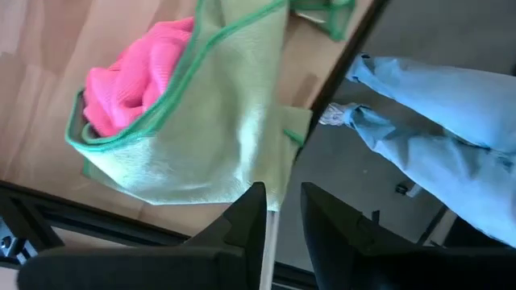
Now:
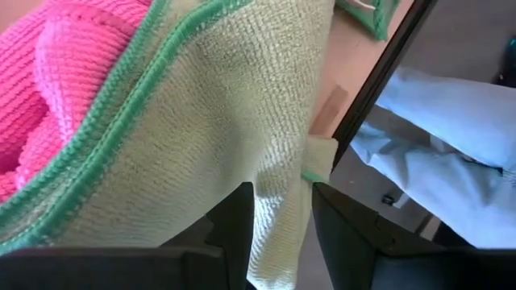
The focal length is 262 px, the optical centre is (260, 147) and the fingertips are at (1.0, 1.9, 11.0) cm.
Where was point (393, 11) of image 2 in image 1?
[349, 20]
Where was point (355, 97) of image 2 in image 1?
[325, 81]
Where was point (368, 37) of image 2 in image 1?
[330, 39]
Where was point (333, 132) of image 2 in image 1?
[310, 106]
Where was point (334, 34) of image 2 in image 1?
[304, 37]
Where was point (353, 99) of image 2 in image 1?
[324, 82]
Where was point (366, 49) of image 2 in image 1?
[330, 47]
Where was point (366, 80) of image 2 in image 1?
[331, 68]
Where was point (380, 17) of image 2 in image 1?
[334, 26]
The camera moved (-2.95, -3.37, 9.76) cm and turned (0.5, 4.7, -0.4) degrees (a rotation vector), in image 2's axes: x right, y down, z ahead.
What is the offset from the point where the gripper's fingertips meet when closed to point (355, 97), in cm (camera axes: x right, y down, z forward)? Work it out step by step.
In image 1: (325, 81)
Lens distortion: small
Corrected for the turn = (325, 81) rotated by (-0.5, -4.7, 0.4) degrees = (303, 85)
Disparity in x = 303 - 355 = -52 px
Pixels from centre = 303 - 260 = 43 px
Depth = (focal length * move right - pixels from centre * move ahead) / disparity = (262 * (-2.95) - 43 * 9.76) / (-52) = (-772.9 - 419.68) / (-52) = -1192.58 / (-52) = 22.9 cm
Right of the camera = (x - centre x) * depth / focal length = (355 - 260) * 22.9 / 262 = 8.3 cm
Down from the camera = (y - centre y) * depth / focal length = (97 - 147) * 22.9 / 262 = -4.4 cm
From the fingertips = (right, down, depth) - fingertips = (8.3, -4.4, 22.9) - (1.0, 1.9, 11.0) = (7.3, -6.3, 11.9) cm
Between the fingers? no
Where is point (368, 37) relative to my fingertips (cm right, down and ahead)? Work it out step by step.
In image 1: (330, 39)
Lens distortion: small
Corrected for the turn = (330, 39) rotated by (-0.5, -4.7, 0.4) degrees = (308, 44)
Disparity in x = 308 - 368 = -60 px
Pixels from centre = 308 - 260 = 48 px
Depth = (focal length * move right - pixels from centre * move ahead) / disparity = (262 * (-2.95) - 48 * 9.76) / (-60) = (-772.9 - 468.48) / (-60) = -1241.38 / (-60) = 20.7 cm
Right of the camera ≈ 8.7 cm
Down from the camera ≈ -8.8 cm
From the fingertips = (right, down, depth) - fingertips = (8.7, -8.8, 20.7) - (1.0, 1.9, 11.0) = (7.7, -10.7, 9.7) cm
Between the fingers? no
